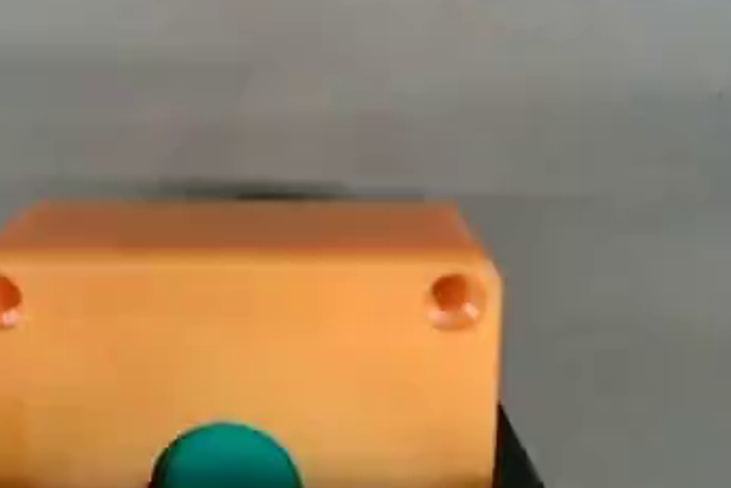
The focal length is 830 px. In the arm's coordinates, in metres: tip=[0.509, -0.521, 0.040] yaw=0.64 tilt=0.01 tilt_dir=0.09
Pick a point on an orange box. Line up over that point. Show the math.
Orange box: pixel (224, 354)
Spot straight below the gripper: (247, 420)
Gap right in the picture ≈ -0.001 m
Gap up in the picture ≈ 0.027 m
Picture right, in the arm's axes = (cos(yaw), sin(yaw)) = (cos(0.64), sin(0.64)) = (0.802, 0.597)
Picture up, in the arm's axes = (-sin(yaw), cos(yaw)) = (-0.597, 0.802)
Move = gap right · picture right + gap up · picture up = -0.001 · (0.802, 0.597) + 0.027 · (-0.597, 0.802) = (-0.017, 0.021) m
Target = tip + move = (0.509, -0.521) + (-0.017, 0.021) = (0.492, -0.500) m
Length of the move = √((-0.017)² + 0.021²) = 0.027 m
Already lined up (within 0.02 m)? 0.027 ≥ 0.02, so no
